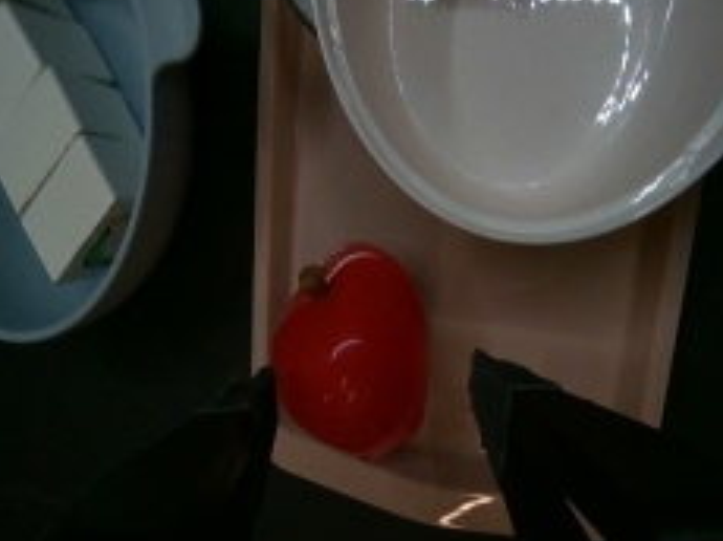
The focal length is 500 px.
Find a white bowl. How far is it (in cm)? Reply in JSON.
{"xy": [545, 83], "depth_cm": 17.1}
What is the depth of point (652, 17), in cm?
15.8
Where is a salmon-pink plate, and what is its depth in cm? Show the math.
Pixel: (623, 366)
Endpoints: (255, 228), (679, 302)
Apparent size = √((679 − 255)² + (302 − 228)²) = 430 px
Real size ≈ 15.8 cm
Depth = focal length × real size / apparent size = 500 × 15.8 / 430 = 18.4 cm
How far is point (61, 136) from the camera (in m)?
0.169
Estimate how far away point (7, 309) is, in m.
0.187
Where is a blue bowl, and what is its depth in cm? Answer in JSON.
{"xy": [168, 165], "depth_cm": 16.7}
